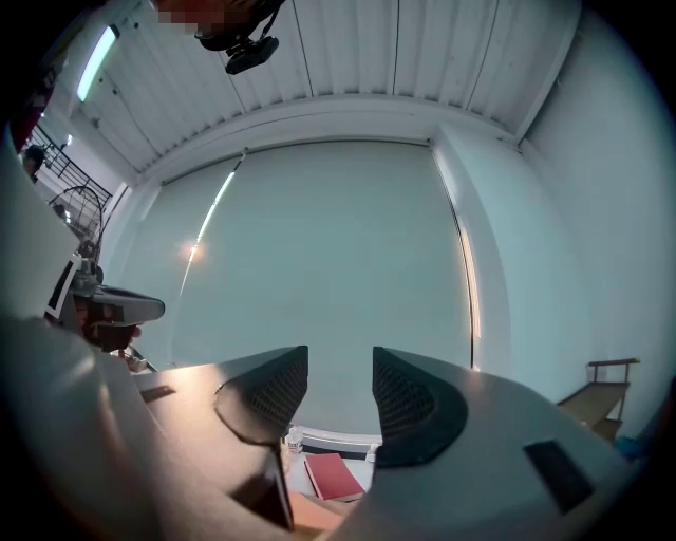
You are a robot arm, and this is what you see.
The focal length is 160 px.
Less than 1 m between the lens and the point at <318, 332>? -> Yes.
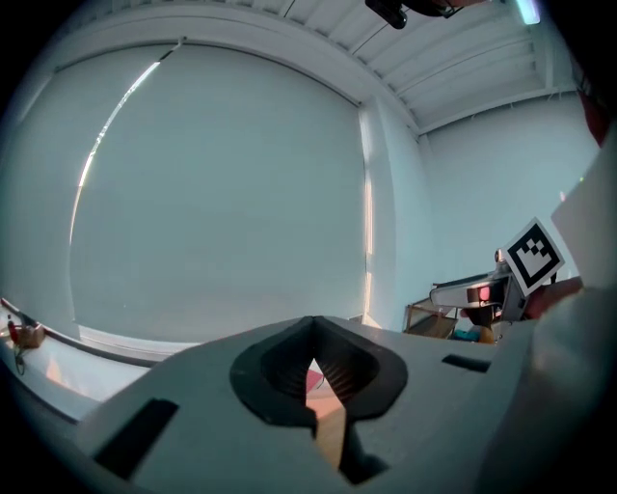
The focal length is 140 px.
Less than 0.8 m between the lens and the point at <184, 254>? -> Yes.
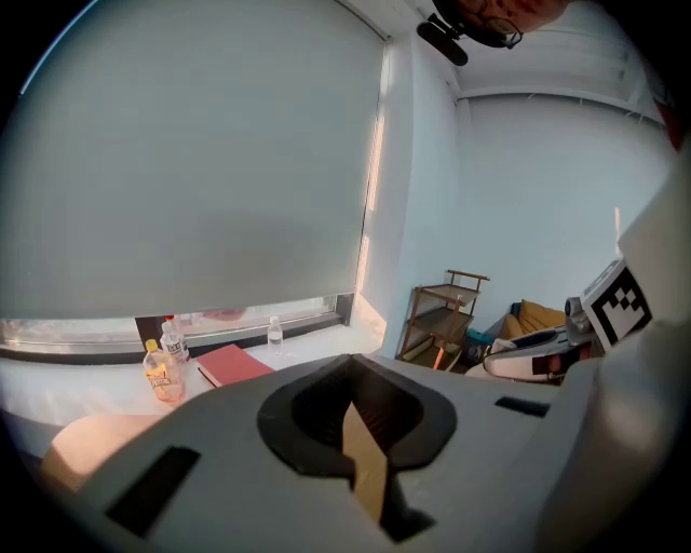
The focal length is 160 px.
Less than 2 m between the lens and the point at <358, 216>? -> Yes.
